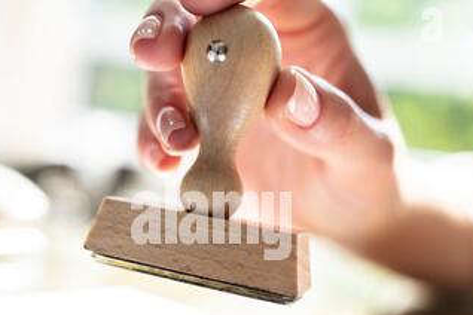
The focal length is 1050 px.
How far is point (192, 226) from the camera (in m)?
0.317
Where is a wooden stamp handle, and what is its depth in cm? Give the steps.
Position in the image: (225, 100)
Endpoints: (207, 214), (241, 6)
Size in the image = √((241 − 207)² + (214 − 6)²) = 211 px
Actual size ≈ 6.5 cm
Distance = focal length × actual size ÷ size in the image = 1050 × 6.5 ÷ 211 = 32.3 cm
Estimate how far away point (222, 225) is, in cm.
31.5
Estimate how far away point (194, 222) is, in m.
0.317
